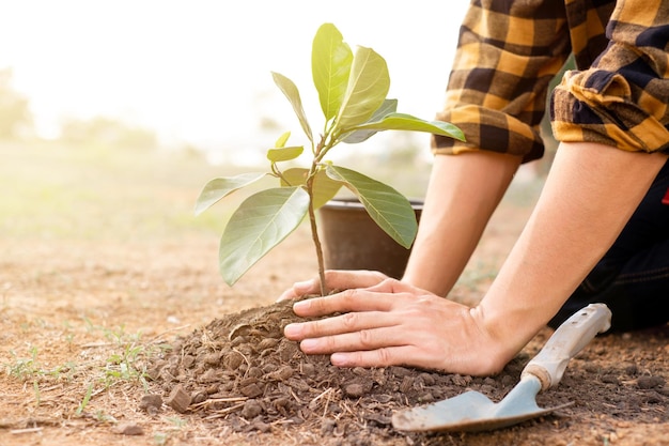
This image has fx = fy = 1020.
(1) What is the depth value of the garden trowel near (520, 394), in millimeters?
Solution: 813 millimeters.
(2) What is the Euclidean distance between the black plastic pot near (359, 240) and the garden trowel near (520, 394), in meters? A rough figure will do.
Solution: 0.48 meters.
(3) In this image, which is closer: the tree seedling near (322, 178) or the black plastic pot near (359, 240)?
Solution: The tree seedling.
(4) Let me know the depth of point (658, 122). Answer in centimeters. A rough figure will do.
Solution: 82 centimeters.
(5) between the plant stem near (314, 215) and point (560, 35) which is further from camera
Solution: Point (560, 35).
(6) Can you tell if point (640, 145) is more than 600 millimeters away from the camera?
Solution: Yes.
